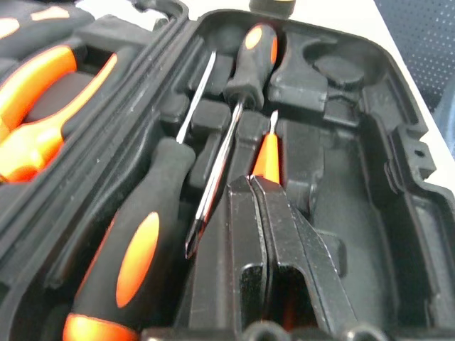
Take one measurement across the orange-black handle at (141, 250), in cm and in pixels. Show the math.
Physical size: about 2.6 cm
Endpoints: (106, 233), (175, 267)
Size in the image = sqrt((175 - 106)^2 + (267 - 233)^2) = 77 px
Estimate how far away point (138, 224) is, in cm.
9.5
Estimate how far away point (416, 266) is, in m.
0.10
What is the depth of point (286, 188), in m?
0.12
